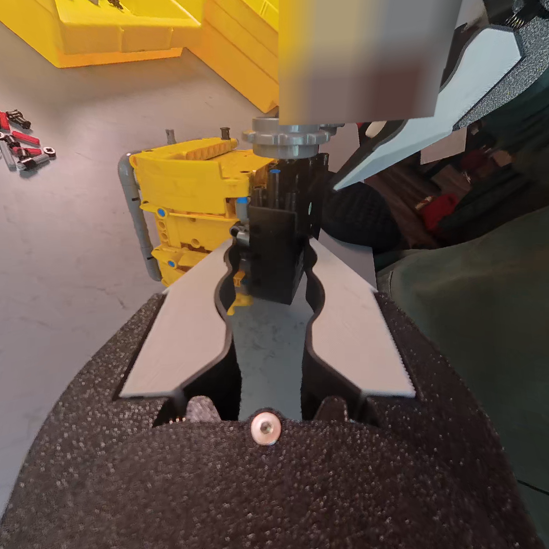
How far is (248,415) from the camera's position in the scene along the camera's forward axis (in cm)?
19.2

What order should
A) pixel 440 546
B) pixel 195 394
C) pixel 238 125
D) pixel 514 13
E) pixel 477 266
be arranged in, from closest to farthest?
pixel 440 546
pixel 195 394
pixel 514 13
pixel 477 266
pixel 238 125

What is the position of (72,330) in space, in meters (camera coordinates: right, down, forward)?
(-0.127, 0.035, 0.161)

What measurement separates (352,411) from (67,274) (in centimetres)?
19.6

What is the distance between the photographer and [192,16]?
0.329 meters

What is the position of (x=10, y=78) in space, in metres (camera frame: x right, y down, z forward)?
(-0.231, -0.172, 0.217)

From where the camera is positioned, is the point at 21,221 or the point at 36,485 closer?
the point at 36,485

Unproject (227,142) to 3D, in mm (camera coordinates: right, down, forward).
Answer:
(-30, -84, 159)

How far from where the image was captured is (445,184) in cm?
327.6

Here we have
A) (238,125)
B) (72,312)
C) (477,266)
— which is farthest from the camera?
(238,125)

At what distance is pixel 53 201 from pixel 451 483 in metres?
0.261

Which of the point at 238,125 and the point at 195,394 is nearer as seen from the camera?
the point at 195,394

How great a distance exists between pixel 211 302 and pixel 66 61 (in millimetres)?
326

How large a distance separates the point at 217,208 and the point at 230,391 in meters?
0.133

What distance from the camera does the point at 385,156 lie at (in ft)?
0.417

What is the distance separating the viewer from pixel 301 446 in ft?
0.166

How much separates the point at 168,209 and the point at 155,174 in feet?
0.059

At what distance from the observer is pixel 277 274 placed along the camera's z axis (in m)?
0.133

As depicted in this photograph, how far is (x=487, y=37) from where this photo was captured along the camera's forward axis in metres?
0.111

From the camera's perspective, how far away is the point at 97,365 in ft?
0.226

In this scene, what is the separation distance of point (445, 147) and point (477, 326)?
10.232 feet

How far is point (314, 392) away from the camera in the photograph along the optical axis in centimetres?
7.8
